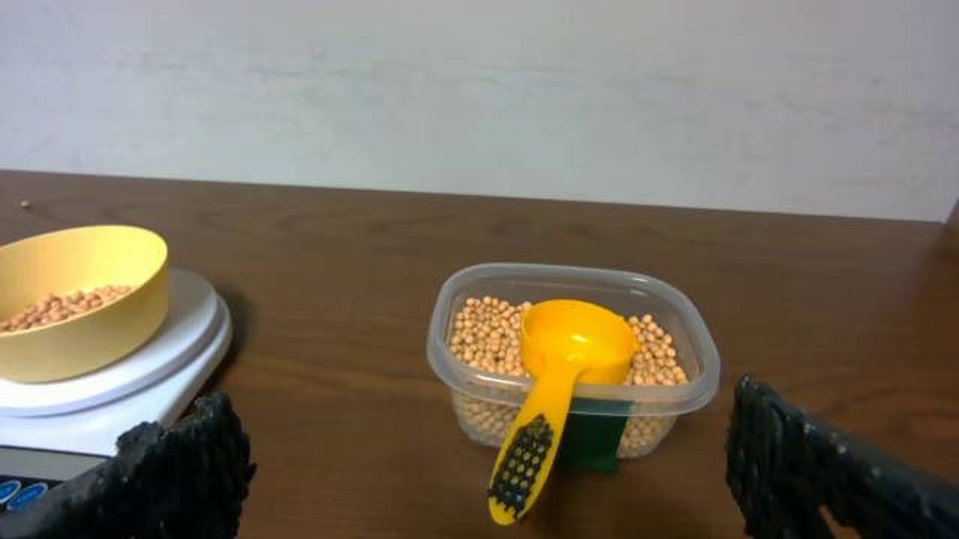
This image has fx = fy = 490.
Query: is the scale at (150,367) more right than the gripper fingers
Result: no
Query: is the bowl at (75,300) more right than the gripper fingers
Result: no
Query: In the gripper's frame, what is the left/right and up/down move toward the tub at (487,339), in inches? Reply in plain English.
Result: To line the gripper up with the tub at (487,339) in its own frame, it should move 0.3 inches right and 3.7 inches down.
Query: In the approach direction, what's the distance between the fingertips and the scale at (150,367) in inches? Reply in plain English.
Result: Depth-wise, along the approach, the scale at (150,367) lies in front of the fingers by 6.6 inches.
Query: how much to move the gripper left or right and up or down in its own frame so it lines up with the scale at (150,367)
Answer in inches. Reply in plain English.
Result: The in-plane displacement from the gripper axis to the scale at (150,367) amounts to 7.8 inches left and 4.1 inches down.
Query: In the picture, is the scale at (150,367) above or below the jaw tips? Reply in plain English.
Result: In the picture, the scale at (150,367) is above the jaw tips.
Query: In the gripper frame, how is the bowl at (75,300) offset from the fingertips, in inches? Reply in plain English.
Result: The TCP reaches the bowl at (75,300) after a tool-frame translation of 10.6 inches left, 3.3 inches down and 8.3 inches forward.
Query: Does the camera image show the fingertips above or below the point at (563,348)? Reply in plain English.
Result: In the camera image, the fingertips are below the point at (563,348).
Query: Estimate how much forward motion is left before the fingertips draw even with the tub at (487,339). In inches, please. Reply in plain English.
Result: The along-axis distance from the fingertips to the tub at (487,339) works out to 7.3 inches.
